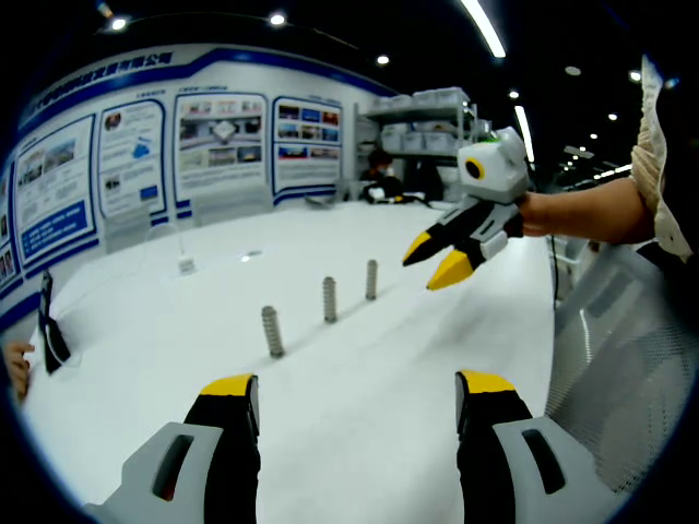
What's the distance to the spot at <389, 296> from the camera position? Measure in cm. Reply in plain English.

Its depth is about 34.1 cm.

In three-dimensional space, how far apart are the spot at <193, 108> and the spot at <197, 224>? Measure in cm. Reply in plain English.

About 143.5 cm, straight-line.

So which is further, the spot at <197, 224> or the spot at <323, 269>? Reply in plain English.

It's the spot at <197, 224>.

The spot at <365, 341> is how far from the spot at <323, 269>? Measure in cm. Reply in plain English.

Roughly 21.4 cm in a straight line.

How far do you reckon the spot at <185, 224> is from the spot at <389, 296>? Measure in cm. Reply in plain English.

Estimated: 205.8 cm.

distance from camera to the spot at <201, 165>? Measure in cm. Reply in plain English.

Its depth is about 157.3 cm.

